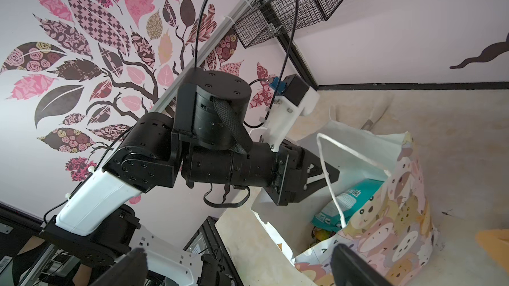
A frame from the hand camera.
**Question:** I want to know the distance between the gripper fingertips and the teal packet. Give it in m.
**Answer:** approximately 0.342 m

